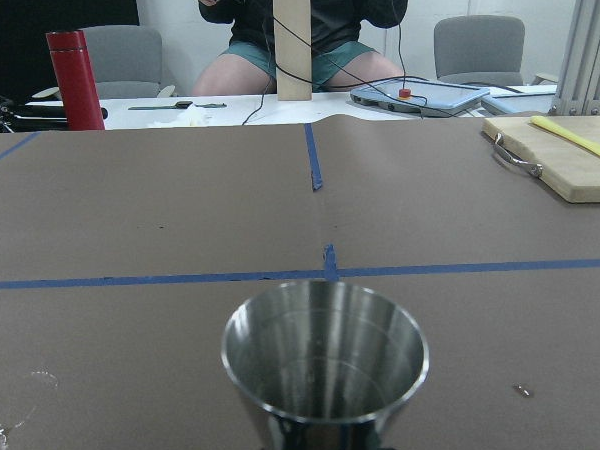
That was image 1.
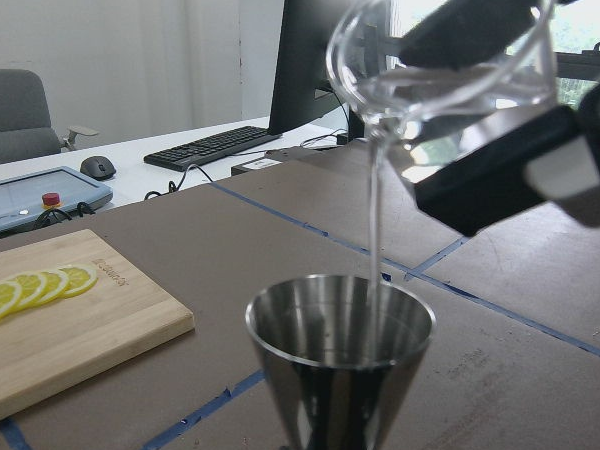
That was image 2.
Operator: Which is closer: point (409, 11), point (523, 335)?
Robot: point (409, 11)
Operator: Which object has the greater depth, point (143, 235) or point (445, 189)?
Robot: point (143, 235)
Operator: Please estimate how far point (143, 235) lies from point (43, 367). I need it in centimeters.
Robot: 26.3
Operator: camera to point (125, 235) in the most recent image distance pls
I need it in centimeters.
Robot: 59.8
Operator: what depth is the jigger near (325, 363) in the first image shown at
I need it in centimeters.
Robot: 17.8
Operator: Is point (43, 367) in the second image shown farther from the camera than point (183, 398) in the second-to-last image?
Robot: Yes.
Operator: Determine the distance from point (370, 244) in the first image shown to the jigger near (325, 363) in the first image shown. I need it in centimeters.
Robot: 21.2
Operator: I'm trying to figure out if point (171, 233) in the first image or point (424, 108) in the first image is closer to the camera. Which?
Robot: point (171, 233) in the first image
